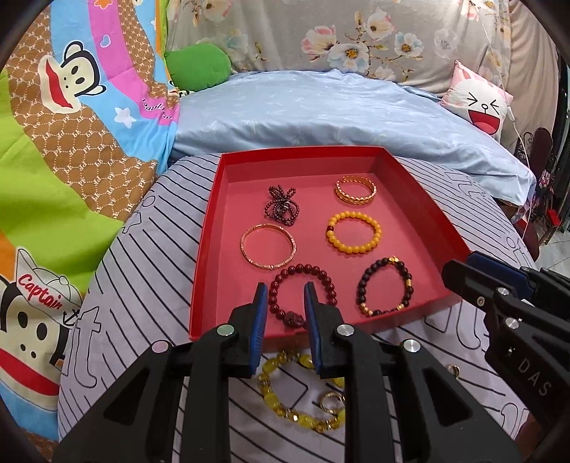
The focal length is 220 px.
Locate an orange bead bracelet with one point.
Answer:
(354, 232)

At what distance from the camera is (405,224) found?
9.70 inches

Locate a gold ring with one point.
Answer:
(331, 400)

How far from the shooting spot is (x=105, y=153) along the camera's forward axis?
0.932 feet

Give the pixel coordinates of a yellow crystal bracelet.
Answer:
(306, 421)

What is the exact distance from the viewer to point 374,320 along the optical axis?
0.406ft

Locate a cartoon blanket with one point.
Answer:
(71,124)

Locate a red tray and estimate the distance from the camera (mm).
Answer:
(206,256), 178 mm

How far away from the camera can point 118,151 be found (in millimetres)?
313

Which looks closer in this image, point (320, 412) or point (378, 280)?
point (320, 412)

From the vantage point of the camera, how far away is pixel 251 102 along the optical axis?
514 millimetres

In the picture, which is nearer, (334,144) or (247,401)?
(247,401)

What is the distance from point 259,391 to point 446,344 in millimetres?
170

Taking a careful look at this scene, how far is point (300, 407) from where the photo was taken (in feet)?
0.406

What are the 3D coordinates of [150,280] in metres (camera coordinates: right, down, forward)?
(-0.143, 0.052, 0.198)

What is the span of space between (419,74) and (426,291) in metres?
1.257

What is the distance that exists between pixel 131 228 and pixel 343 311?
11.21 inches

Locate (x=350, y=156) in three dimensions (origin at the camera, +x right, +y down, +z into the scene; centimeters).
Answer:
(9.5, -11.0, 30.0)

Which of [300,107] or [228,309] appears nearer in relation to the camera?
[228,309]

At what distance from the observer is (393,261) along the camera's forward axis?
0.203 meters

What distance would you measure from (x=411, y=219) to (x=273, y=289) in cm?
19.0

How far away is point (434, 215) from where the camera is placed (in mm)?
202

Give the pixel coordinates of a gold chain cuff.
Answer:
[355,190]
